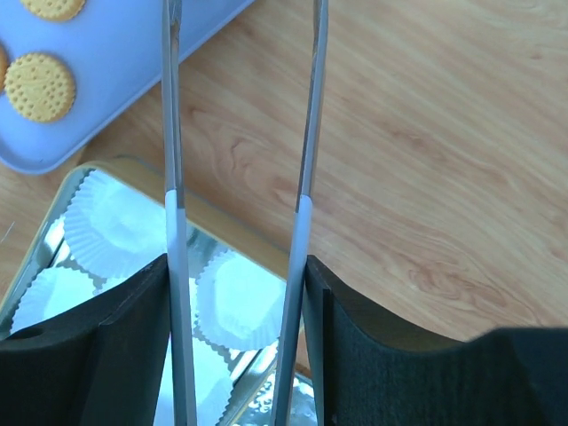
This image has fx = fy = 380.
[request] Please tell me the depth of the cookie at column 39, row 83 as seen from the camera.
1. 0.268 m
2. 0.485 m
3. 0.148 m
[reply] 1
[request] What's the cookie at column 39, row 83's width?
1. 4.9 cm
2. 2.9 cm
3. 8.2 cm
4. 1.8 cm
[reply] 1
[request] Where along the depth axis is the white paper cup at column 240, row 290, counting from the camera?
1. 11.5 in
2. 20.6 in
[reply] 1
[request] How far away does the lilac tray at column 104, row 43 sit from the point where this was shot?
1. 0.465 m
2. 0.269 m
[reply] 2
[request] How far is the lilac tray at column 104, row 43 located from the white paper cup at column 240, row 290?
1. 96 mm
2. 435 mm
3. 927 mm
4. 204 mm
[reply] 4
